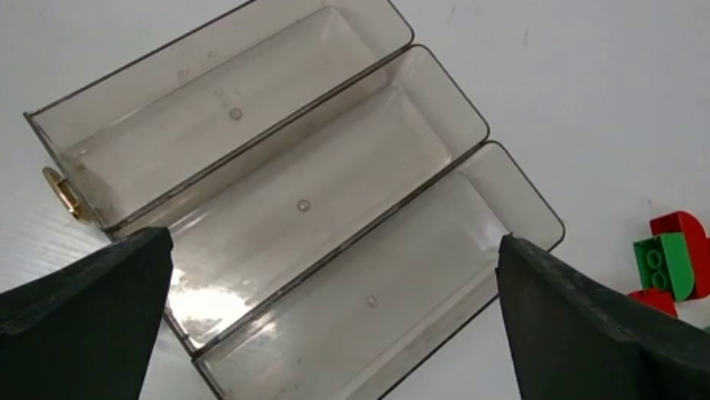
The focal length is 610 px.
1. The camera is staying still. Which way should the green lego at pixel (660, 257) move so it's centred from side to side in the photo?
left
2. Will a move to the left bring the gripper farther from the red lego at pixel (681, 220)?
yes
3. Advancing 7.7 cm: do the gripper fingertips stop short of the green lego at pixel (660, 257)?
yes
